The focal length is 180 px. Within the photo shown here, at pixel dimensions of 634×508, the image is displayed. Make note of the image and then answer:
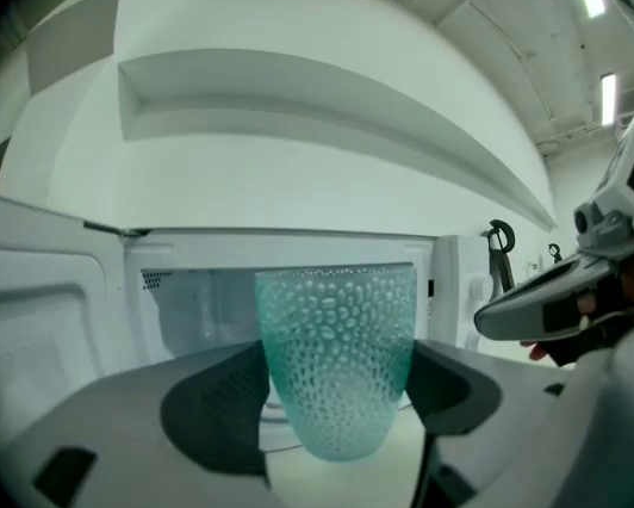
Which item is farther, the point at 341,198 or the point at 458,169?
the point at 458,169

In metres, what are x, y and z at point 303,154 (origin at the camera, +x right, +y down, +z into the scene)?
(-0.043, -0.278, 0.468)

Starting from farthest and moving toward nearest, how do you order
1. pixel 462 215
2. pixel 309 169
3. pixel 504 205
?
pixel 504 205, pixel 462 215, pixel 309 169

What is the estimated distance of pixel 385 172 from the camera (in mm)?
546

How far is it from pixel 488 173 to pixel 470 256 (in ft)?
3.785

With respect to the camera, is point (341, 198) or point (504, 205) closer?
point (341, 198)

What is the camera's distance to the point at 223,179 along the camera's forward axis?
0.405 metres

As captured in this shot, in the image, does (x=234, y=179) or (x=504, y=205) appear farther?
(x=504, y=205)

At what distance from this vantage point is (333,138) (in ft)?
1.632

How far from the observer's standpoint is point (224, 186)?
40.6 cm

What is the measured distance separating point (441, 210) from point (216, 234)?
78.0cm

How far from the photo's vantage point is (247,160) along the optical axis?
1.391 ft

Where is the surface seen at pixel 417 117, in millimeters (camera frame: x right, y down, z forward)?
(341, -487, 481)

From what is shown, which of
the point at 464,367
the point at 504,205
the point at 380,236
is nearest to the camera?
the point at 464,367

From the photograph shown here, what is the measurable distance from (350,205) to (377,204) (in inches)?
3.73

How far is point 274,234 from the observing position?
0.152 m

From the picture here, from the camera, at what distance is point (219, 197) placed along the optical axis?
40.2 centimetres

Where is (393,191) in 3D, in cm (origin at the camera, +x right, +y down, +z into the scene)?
(25.5, -21.3, 55.1)

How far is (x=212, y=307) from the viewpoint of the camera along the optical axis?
34.2cm

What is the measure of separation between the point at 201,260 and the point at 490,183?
1.488 metres

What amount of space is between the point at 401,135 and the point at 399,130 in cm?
2.1

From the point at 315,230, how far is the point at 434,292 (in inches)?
6.91

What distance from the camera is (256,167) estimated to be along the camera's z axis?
1.411ft
